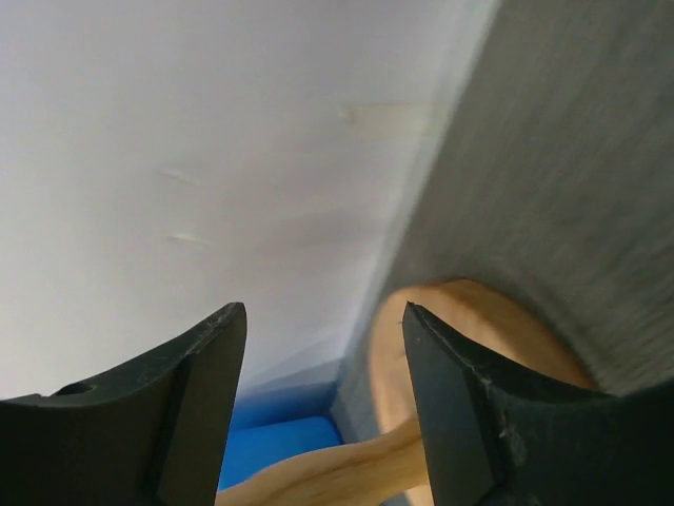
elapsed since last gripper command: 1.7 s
- From the surface at <451, 19>, how far is the surface at <553, 216> in centimetres? Reply in plain English.
- The 3D distance between the surface at <451, 19> and the surface at <553, 216> comes to 9.8 cm.
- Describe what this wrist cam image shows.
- Open gripper fingers frame a tan, wood-like object with a rounded end and a bar-like part, on a dark grey surface beside a pale wall-like panel, with something bright blue at the lower left.
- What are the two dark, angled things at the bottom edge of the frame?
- They look like the black fingers of the gripper the camera is mounted on.
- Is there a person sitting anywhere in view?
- No, nobody in view.
- Let me know the depth of the surface at <22, 351>. (Unit: centimetres) Reply in plain English.
- The surface at <22, 351> has a depth from the camera of 24.2 cm.
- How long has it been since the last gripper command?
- 1.7 s
- what is distance between the spot at <489, 317> and the surface at <413, 83>
(Unit: centimetres) Reply in plain English.
- The Euclidean distance from the spot at <489, 317> to the surface at <413, 83> measures 11.6 cm.
- Depth-wise, the surface at <659, 198> or the spot at <489, 317>: which comes first? Reply in plain English.
- For the surface at <659, 198> versus the spot at <489, 317>, closer to the camera is the surface at <659, 198>.
